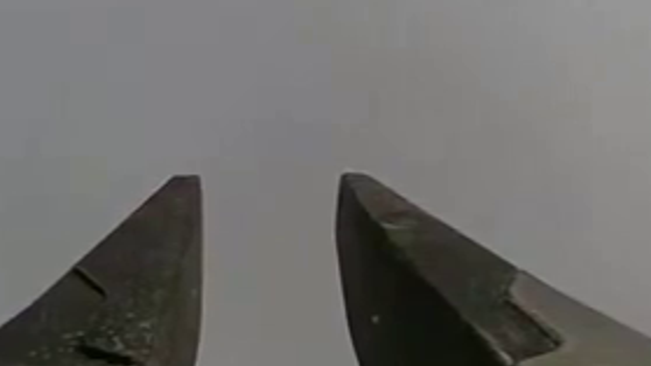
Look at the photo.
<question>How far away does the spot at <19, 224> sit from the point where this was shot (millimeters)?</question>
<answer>188 mm</answer>
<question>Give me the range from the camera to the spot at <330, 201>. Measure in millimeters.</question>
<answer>199 mm</answer>
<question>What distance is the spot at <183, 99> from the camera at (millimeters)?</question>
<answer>193 mm</answer>
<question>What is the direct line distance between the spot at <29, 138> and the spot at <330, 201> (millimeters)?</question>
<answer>80 mm</answer>
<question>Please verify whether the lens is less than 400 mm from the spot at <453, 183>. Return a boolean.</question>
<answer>True</answer>
